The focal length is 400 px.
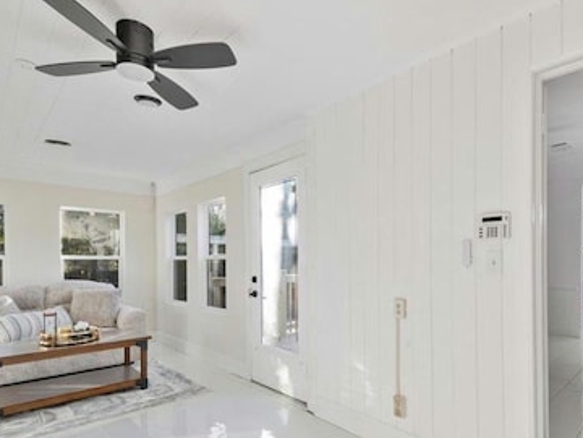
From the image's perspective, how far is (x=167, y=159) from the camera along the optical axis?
5.29m

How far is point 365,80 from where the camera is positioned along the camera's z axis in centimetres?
288

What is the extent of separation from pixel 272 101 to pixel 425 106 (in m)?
1.31

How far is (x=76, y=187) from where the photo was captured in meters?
6.12

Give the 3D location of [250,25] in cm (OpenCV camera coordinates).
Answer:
(-19, -103, 235)

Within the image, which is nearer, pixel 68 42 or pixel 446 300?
pixel 446 300

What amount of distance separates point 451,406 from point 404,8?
7.23 feet

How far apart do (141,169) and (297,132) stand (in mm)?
2952

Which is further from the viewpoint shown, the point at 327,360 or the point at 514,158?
the point at 327,360

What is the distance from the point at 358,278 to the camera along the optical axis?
2877 mm

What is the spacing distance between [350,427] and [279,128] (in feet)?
8.88

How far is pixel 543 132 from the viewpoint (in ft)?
6.54

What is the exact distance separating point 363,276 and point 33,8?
2.39 m

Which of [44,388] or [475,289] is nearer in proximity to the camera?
[475,289]

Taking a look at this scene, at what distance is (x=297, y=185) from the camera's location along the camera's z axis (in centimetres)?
371

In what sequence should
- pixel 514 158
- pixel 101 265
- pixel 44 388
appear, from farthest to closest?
pixel 101 265 → pixel 44 388 → pixel 514 158

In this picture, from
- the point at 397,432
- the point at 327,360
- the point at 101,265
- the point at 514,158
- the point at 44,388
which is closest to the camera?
the point at 514,158

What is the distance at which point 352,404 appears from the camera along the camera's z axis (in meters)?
2.82

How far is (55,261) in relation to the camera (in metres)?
5.84

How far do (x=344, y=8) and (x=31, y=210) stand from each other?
17.0 feet

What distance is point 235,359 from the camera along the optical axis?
14.7 feet

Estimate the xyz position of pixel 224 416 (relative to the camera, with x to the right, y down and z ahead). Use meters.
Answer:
(-0.53, 1.64, 3.22)

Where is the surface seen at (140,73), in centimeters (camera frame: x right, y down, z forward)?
(-78, -76, 239)
